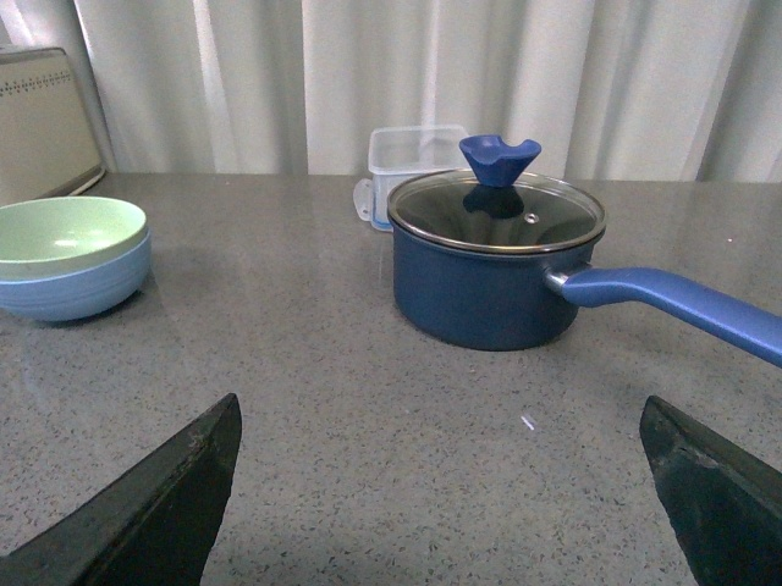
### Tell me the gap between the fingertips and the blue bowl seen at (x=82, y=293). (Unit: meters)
Around 0.363 meters to the blue bowl seen at (x=82, y=293).

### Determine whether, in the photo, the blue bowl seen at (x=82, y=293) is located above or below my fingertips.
In the photo, the blue bowl seen at (x=82, y=293) is above the fingertips.

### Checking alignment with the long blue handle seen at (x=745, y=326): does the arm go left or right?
Confirmed: right.

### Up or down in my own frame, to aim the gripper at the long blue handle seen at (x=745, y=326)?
In the gripper's own frame, pointing straight at the long blue handle seen at (x=745, y=326) requires the gripper to move down.

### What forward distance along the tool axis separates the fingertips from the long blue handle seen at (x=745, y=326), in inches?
The long blue handle seen at (x=745, y=326): 4.7 inches.

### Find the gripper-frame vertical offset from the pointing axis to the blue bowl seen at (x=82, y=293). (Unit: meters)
The up/down move of the end effector in its own frame that lines it up with the blue bowl seen at (x=82, y=293) is 0.111 meters down.

